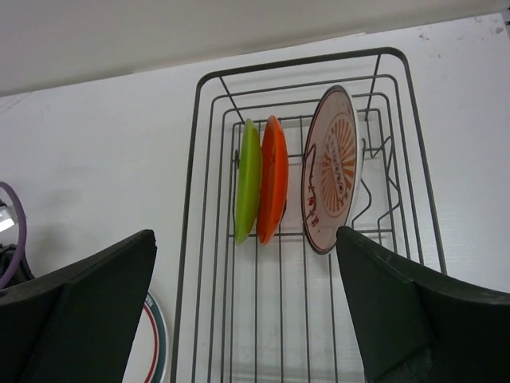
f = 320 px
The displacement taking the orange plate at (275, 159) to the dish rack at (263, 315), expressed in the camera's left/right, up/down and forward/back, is 0.4 in left, 7.3 in down and 3.6 in forward.
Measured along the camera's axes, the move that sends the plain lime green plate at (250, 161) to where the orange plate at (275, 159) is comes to 0.9 in right, 0.1 in up and 0.3 in back.
